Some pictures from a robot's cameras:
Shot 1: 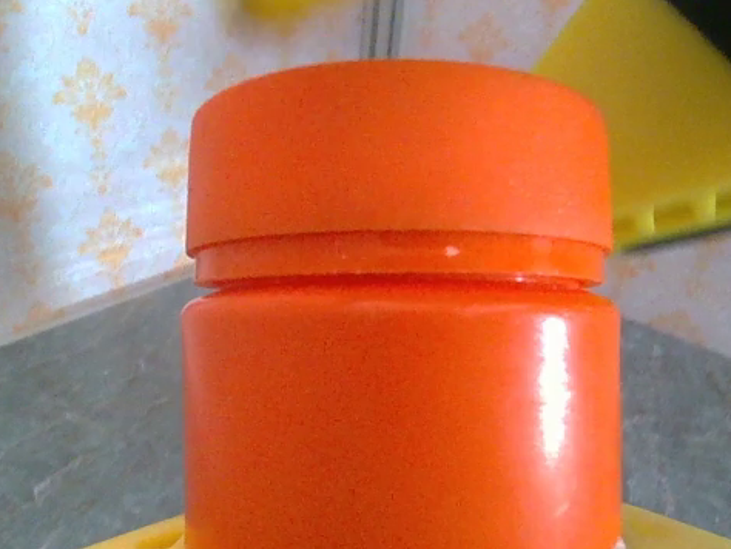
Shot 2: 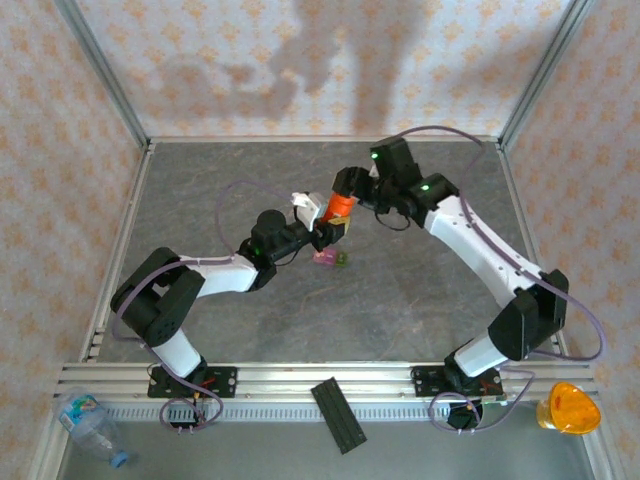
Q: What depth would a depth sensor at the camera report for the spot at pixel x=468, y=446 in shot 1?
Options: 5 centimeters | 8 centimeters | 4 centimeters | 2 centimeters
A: 5 centimeters
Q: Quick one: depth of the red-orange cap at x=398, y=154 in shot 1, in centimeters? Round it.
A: 5 centimeters
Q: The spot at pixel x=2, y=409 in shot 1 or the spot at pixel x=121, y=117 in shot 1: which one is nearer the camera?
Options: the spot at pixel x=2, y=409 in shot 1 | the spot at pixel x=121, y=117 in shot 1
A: the spot at pixel x=2, y=409 in shot 1
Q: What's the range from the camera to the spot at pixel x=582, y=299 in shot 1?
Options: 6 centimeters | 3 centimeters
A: 6 centimeters
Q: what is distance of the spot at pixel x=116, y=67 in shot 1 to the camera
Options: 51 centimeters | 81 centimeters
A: 51 centimeters
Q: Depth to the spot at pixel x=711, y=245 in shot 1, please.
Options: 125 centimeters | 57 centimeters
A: 57 centimeters
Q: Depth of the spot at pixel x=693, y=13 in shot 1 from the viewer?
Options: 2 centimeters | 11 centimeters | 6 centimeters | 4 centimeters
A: 11 centimeters
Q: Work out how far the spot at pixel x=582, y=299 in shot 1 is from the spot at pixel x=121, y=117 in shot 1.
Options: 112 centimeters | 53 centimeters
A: 53 centimeters
